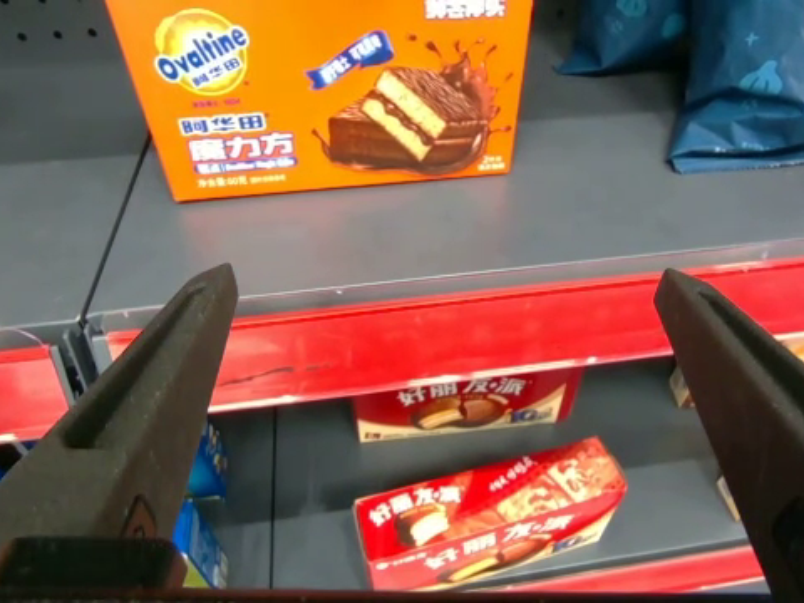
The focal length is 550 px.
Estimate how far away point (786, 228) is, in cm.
26.4
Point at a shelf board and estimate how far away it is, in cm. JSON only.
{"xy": [672, 521], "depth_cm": 58.9}
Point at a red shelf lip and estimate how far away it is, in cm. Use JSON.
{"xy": [315, 354], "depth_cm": 23.6}
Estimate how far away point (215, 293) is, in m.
0.113
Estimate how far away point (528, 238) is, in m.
0.264
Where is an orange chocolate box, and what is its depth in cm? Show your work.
Location: (453, 528)
Edges: (365, 553), (626, 485)
Apparent size = √((626 - 365)² + (553 - 485)²) = 270 px
True size ≈ 24.4 cm
Depth = focal length × true size / apparent size = 550 × 24.4 / 270 = 49.7 cm
